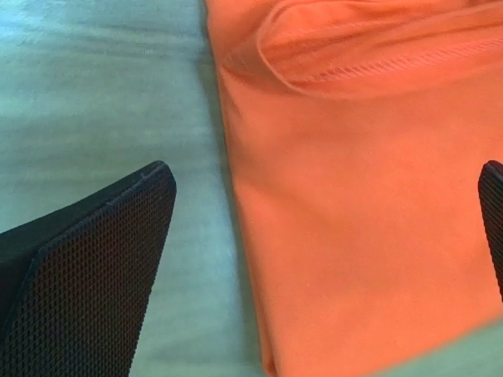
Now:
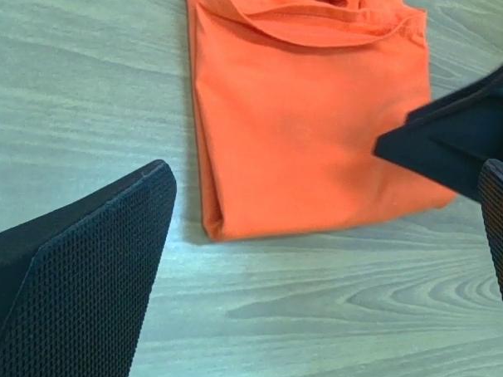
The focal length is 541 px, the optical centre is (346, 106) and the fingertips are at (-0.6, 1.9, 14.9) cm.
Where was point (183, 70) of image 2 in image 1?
[217, 156]
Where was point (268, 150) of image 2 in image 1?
[349, 269]
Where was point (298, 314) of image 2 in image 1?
out of view
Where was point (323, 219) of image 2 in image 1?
[434, 338]
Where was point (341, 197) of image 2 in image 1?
[464, 301]
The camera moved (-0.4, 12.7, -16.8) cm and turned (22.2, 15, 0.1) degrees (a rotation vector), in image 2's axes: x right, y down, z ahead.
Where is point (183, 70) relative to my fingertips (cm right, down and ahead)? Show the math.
Match in image 1: (217, 156)
Lens distortion: small
Without the rotation = (217, 156) rotated by (-22.2, -15, -0.1) degrees = (22, 410)
Parallax in y = 410 − 70 = 340 px
Pixels from centre = 410 − 106 = 304 px
Depth = (focal length × move down − pixels from centre × move ahead) ÷ parallax = (541 × 12.7 − 304 × (-16.8)) ÷ 340 = (6870.7 − (-5107.2)) ÷ 340 = 11977.9 ÷ 340 = 35.2 cm
Right of the camera = (x − centre x) × depth ÷ focal length = (183 − 346) × 35.2 ÷ 541 = -10.6 cm
Down from the camera = (y − centre y) × depth ÷ focal length = (70 − 106) × 35.2 ÷ 541 = -2.3 cm
From the fingertips = (right, down, depth) − fingertips = (-10.6, -2.3, 35.2) − (-0.6, 1.9, 14.9) = (-10.0, -4.2, 20.3) cm
Between the fingers? no
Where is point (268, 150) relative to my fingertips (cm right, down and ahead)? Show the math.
Match in image 1: (349, 269)
Lens distortion: small
Without the rotation = (349, 269) rotated by (-22.2, -15, -0.1) degrees = (186, 558)
Parallax in y = 558 − 150 = 408 px
Pixels from centre = 558 − 106 = 452 px
Depth = (focal length × move down − pixels from centre × move ahead) ÷ parallax = (541 × 12.7 − 452 × (-16.8)) ÷ 408 = (6870.7 − (-7593.6)) ÷ 408 = 14464.3 ÷ 408 = 35.5 cm
Right of the camera = (x − centre x) × depth ÷ focal length = (268 − 346) × 35.5 ÷ 541 = -5.1 cm
Down from the camera = (y − centre y) × depth ÷ focal length = (150 − 106) × 35.5 ÷ 541 = 2.9 cm
From the fingertips = (right, down, depth) − fingertips = (-5.1, 2.9, 35.5) − (-0.6, 1.9, 14.9) = (-4.5, 1.0, 20.6) cm
Between the fingers? no
